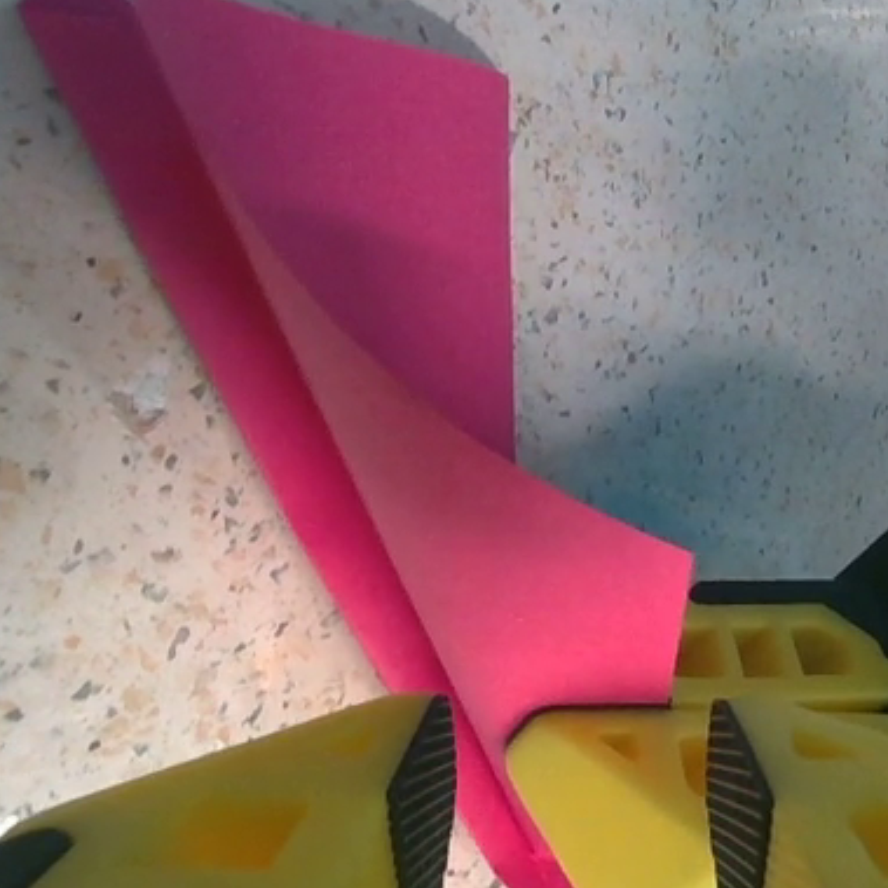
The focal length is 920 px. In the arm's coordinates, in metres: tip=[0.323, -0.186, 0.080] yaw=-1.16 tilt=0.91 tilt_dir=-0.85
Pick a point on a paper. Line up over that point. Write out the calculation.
Paper: at (305, 176)
Where the gripper would land: (220, 564)
Error right in the image ≈ 0.015 m
Error up in the image ≈ 0.057 m
Image right, in the arm's axes = (cos(yaw), sin(yaw)) = (cos(-1.16), sin(-1.16)) = (0.399, -0.917)
Image up, in the arm's axes = (-sin(yaw), cos(yaw)) = (0.917, 0.399)
Move = error right × image right + error up × image up = 0.015 × (0.399, -0.917) + 0.057 × (0.917, 0.399) = (0.058, 0.009) m
New position = tip + move = (0.323, -0.186) + (0.058, 0.009) = (0.381, -0.177) m
Distance to move = √(0.058² + 0.009²) = 0.059 m
Already lined up (within 0.02 m)? 0.059 ≥ 0.02, so no
